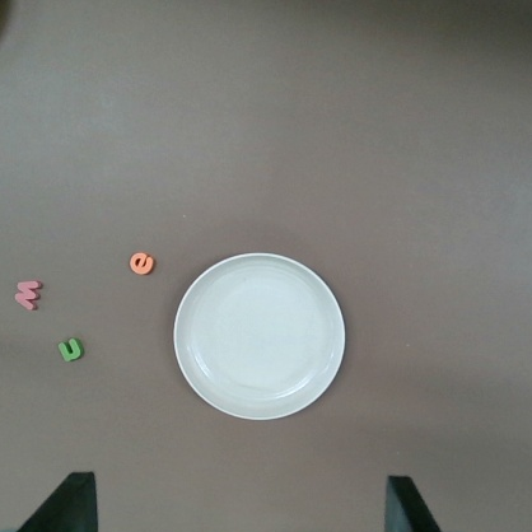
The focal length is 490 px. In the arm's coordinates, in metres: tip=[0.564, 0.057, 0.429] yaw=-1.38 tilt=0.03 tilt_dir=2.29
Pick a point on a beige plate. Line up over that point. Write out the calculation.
Beige plate: at (260, 335)
Spot straight below the gripper: (274, 311)
Offset right in the image ≈ -0.018 m
Offset up in the image ≈ -0.029 m
Image right, in the arm's axes = (cos(yaw), sin(yaw)) = (cos(-1.38), sin(-1.38)) = (0.190, -0.982)
Image up, in the arm's axes = (-sin(yaw), cos(yaw)) = (0.982, 0.190)
Move = offset right × image right + offset up × image up = -0.018 × (0.190, -0.982) + (-0.029) × (0.982, 0.190) = (-0.032, 0.012) m
New position = tip + move = (0.564, 0.057) + (-0.032, 0.012) = (0.532, 0.069) m
Length of the move = √((-0.032)² + 0.012²) = 0.034 m
Lined up to begin with (within 0.02 m)? 0.034 ≥ 0.02, so no
